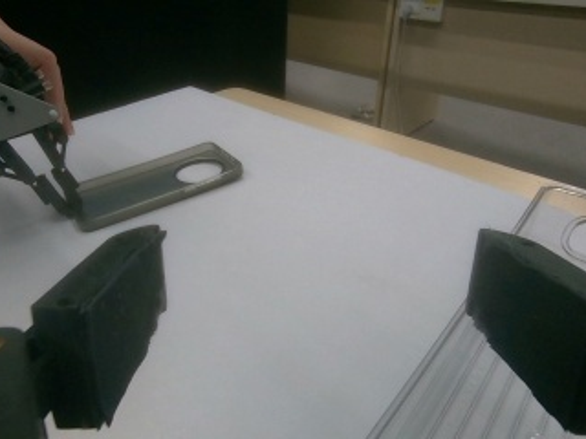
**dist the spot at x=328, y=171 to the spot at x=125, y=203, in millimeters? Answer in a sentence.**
The actual distance between the spot at x=328, y=171 and the spot at x=125, y=203 is close to 206 mm.

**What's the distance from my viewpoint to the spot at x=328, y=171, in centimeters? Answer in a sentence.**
Looking through the camera, the spot at x=328, y=171 is about 42.5 cm away.

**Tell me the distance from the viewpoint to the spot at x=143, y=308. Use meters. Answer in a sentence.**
The spot at x=143, y=308 sits 0.081 m from the camera.

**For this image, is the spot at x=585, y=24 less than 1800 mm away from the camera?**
yes

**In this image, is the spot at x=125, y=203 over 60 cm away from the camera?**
no

